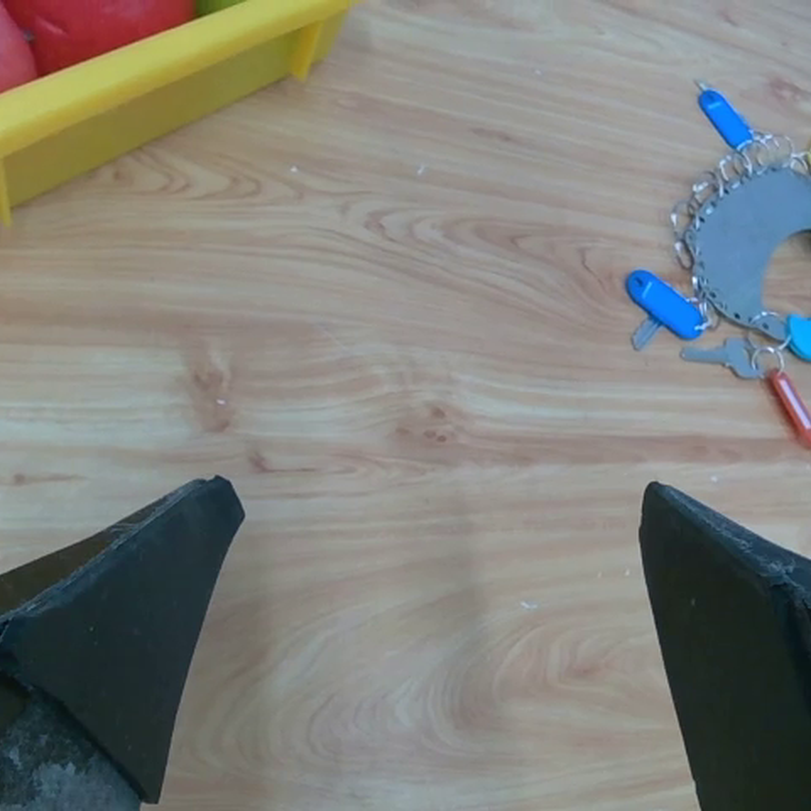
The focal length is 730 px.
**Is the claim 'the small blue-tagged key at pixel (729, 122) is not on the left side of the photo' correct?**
yes

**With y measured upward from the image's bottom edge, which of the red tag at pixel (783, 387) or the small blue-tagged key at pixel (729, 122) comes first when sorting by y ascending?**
the red tag

